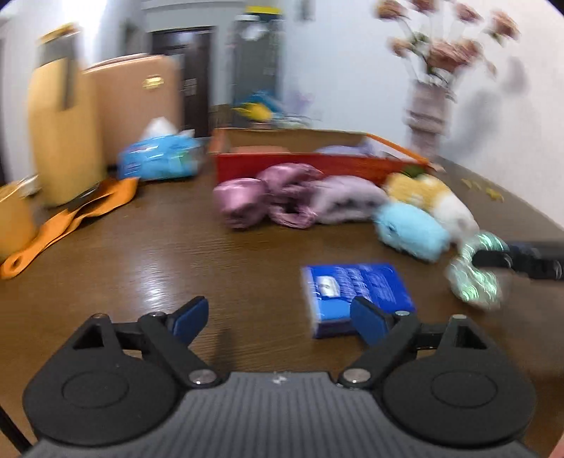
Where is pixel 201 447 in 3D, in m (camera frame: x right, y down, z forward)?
(-0.015, 0.039, 0.035)

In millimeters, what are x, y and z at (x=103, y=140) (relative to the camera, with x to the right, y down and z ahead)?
(-366, -195, 427)

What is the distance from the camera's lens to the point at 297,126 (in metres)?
1.986

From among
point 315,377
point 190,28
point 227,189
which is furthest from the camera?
point 190,28

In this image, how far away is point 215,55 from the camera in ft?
11.871

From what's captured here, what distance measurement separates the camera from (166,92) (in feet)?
1.409

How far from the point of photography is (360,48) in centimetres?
118.1

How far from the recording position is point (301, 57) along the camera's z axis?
2.003 meters

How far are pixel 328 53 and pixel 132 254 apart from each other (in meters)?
1.914

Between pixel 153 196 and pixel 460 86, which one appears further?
pixel 460 86

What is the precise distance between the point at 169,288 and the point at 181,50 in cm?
480.0

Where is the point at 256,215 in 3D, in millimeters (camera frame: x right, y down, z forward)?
(-27, -21, 283)

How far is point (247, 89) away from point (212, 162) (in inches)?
104.59

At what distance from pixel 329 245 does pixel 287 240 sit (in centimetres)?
4.4

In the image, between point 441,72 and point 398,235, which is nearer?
point 398,235

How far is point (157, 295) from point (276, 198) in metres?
0.161

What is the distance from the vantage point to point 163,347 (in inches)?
2.77

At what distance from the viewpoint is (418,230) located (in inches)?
9.57

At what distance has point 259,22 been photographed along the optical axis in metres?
2.246

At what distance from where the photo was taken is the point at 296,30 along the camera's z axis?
197.8cm

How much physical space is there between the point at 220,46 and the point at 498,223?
186.22 inches

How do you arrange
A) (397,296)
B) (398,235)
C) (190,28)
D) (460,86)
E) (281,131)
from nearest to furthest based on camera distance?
(397,296) < (398,235) < (281,131) < (460,86) < (190,28)

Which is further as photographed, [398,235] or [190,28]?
[190,28]
